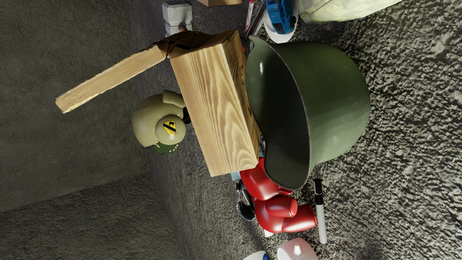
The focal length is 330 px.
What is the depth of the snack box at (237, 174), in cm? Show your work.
Edges: (231, 179), (263, 150)
Real size across the line of sight ≈ 12.1 cm
Size in the image = sqrt((263 - 231)^2 + (179 - 150)^2) = 43 px
Distance from the camera = focal length * real size / size in the image = 330 * 12.1 / 43 = 92.9 cm
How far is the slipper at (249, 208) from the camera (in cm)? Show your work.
Edges: (236, 183), (268, 237)
Real size across the line of sight ≈ 17.5 cm
Size in the image = sqrt((268 - 236)^2 + (237 - 183)^2) = 63 px
Distance from the camera = focal length * real size / size in the image = 330 * 17.5 / 63 = 91.7 cm
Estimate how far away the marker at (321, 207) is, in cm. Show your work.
Edges: (317, 178), (322, 244)
Real size across the line of sight ≈ 13.4 cm
Size in the image = sqrt((322 - 317)^2 + (244 - 178)^2) = 66 px
Distance from the camera = focal length * real size / size in the image = 330 * 13.4 / 66 = 67.0 cm
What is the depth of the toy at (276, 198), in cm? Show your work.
Edges: (241, 170), (300, 231)
Real size across the line of sight ≈ 18.5 cm
Size in the image = sqrt((300 - 241)^2 + (231 - 170)^2) = 85 px
Distance from the camera = focal length * real size / size in the image = 330 * 18.5 / 85 = 71.8 cm
